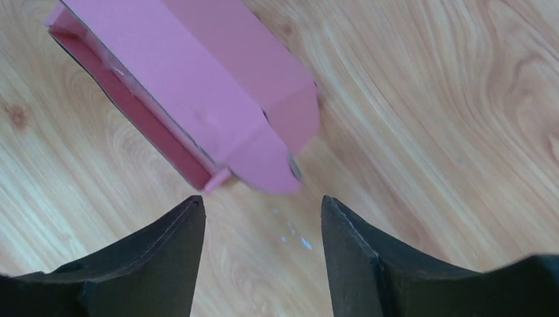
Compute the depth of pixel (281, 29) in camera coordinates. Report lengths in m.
0.194 meters

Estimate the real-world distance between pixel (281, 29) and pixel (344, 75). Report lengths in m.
0.044 meters

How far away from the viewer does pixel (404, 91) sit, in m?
0.195 meters

